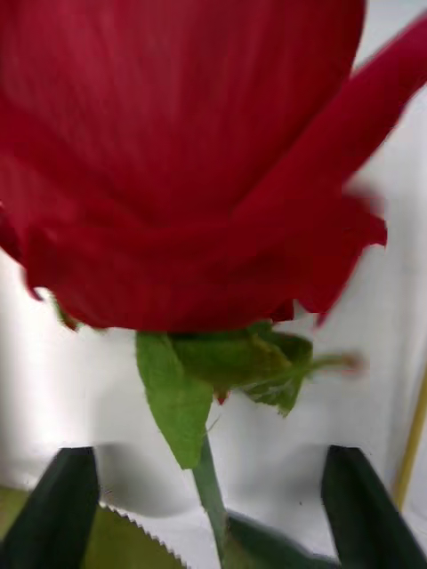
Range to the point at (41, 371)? ~11.5 centimetres
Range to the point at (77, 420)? ~11.5 centimetres
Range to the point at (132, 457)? ~11.4 centimetres
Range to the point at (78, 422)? ~11.5 centimetres
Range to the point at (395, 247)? ~9.9 centimetres
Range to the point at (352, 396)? ~10.4 centimetres
